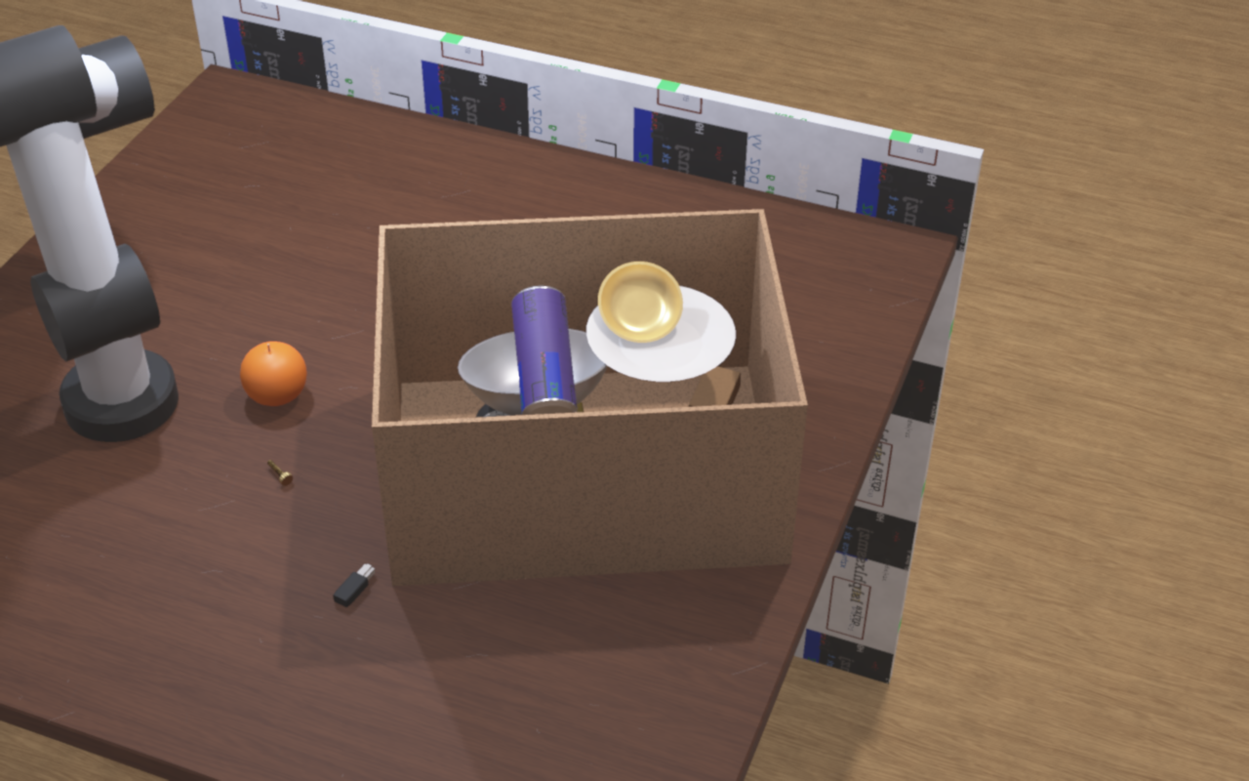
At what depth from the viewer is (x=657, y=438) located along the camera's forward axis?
5.387ft

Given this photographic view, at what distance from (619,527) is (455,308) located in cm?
33.5

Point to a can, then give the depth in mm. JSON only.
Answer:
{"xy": [543, 351], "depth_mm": 1683}

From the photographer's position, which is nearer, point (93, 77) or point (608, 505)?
point (608, 505)

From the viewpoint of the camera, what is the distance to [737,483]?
5.550 feet

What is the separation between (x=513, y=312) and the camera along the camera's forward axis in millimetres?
1726

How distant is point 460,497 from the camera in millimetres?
1675

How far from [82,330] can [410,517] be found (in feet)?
1.33

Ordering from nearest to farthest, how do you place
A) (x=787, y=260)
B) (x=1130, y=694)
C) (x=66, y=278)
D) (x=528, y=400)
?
1. (x=528, y=400)
2. (x=66, y=278)
3. (x=787, y=260)
4. (x=1130, y=694)

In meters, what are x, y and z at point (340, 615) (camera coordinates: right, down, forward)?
(-0.278, 0.220, 1.725)

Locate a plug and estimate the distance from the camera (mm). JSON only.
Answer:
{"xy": [353, 586], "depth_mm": 1737}

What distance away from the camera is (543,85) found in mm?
2258

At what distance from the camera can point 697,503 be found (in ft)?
5.60

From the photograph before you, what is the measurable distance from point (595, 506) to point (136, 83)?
0.70 m

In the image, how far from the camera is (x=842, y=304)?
6.811 feet

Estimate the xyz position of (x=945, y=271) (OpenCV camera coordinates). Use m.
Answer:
(0.388, -0.144, 2.134)

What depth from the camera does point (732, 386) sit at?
6.074 ft

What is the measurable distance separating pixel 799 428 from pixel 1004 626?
1340 millimetres

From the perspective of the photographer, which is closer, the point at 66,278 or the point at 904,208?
the point at 66,278
